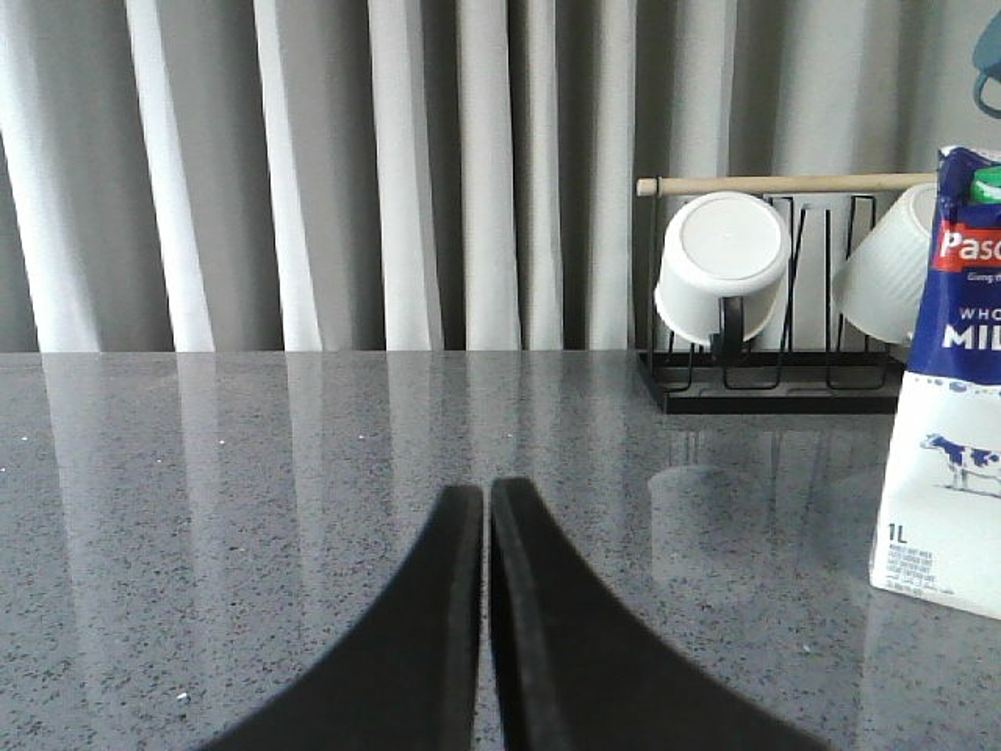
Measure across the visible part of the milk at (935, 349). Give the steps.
Real size ≈ 18.1 cm
Edges: (935, 201), (935, 603)
Size in pixels = 603 − 201 = 402 px
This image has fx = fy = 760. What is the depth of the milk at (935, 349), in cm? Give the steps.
Distance from the camera = focal length × real size / size in pixels = 760 × 18.1 / 402 = 34.2 cm
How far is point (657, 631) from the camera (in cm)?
33.9
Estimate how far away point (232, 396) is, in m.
0.65
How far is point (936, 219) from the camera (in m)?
0.33
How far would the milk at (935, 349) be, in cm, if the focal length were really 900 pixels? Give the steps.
Distance from the camera = focal length × real size / size in pixels = 900 × 18.1 / 402 = 40.5 cm
